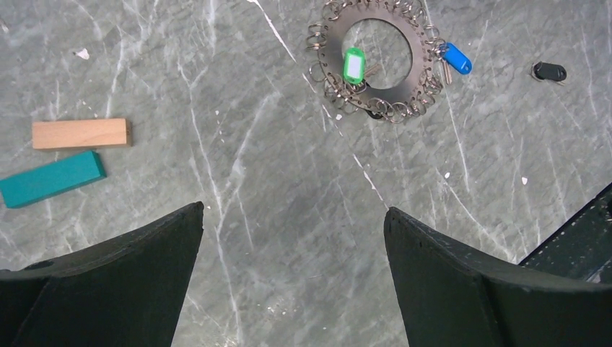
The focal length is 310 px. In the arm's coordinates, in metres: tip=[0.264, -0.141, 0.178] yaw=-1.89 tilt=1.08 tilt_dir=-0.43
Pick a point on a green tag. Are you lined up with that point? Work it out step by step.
Green tag: pixel (353, 57)
Spot straight below the gripper: (267, 222)
Error right in the picture: about 0.089 m
Error up in the picture: about 0.181 m
Picture right, in the arm's axes = (cos(yaw), sin(yaw)) = (cos(-1.89), sin(-1.89)) = (-0.314, -0.949)
Picture up, in the arm's axes = (-sin(yaw), cos(yaw)) = (0.949, -0.314)
Move = error right * picture right + error up * picture up = 0.089 * (-0.314, -0.949) + 0.181 * (0.949, -0.314) = (0.144, -0.141) m
Target = tip + move = (0.264, -0.141) + (0.144, -0.141) = (0.408, -0.282) m
Length of the move = sqrt(0.144^2 + (-0.141)^2) = 0.202 m
Lined up (within 0.02 m)? 0.202 >= 0.02, so no
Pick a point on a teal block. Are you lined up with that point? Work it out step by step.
Teal block: pixel (64, 175)
Spot straight below the gripper: (267, 222)
Error right in the picture: about -0.180 m
Error up in the picture: about 0.037 m
Picture right, in the arm's axes = (cos(yaw), sin(yaw)) = (cos(-1.89), sin(-1.89)) = (-0.314, -0.949)
Picture up, in the arm's axes = (-sin(yaw), cos(yaw)) = (0.949, -0.314)
Move = error right * picture right + error up * picture up = -0.180 * (-0.314, -0.949) + 0.037 * (0.949, -0.314) = (0.092, 0.159) m
Target = tip + move = (0.264, -0.141) + (0.092, 0.159) = (0.356, 0.018) m
Length of the move = sqrt(0.092^2 + 0.159^2) = 0.184 m
Lined up (within 0.02 m)? 0.184 >= 0.02, so no
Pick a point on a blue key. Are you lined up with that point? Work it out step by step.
Blue key: pixel (455, 58)
Spot straight below the gripper: (267, 222)
Error right in the picture: about 0.219 m
Error up in the picture: about 0.198 m
Picture right, in the arm's axes = (cos(yaw), sin(yaw)) = (cos(-1.89), sin(-1.89)) = (-0.314, -0.949)
Picture up, in the arm's axes = (-sin(yaw), cos(yaw)) = (0.949, -0.314)
Move = error right * picture right + error up * picture up = 0.219 * (-0.314, -0.949) + 0.198 * (0.949, -0.314) = (0.119, -0.270) m
Target = tip + move = (0.264, -0.141) + (0.119, -0.270) = (0.383, -0.411) m
Length of the move = sqrt(0.119^2 + (-0.270)^2) = 0.295 m
Lined up (within 0.02 m)? 0.295 >= 0.02, so no
